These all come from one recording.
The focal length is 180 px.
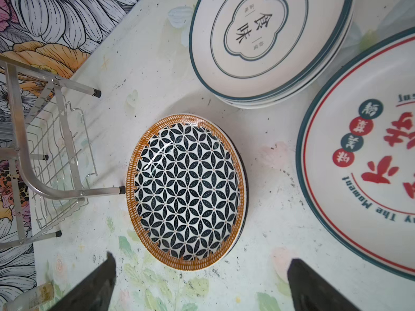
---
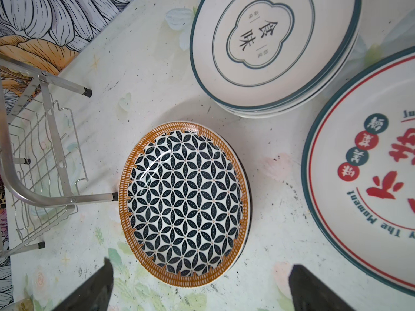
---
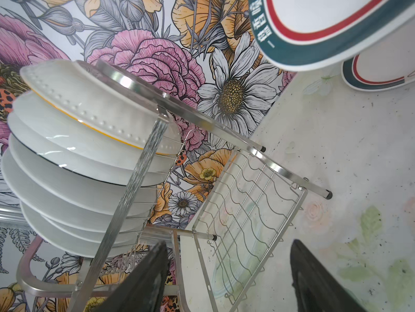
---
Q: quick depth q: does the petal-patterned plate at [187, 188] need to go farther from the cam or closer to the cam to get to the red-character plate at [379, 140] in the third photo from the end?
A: Closer
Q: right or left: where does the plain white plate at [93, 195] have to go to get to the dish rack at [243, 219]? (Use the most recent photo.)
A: Right
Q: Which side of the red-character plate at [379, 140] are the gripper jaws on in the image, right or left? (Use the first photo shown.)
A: Left
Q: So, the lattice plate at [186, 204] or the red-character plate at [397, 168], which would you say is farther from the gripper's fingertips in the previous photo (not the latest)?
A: The red-character plate
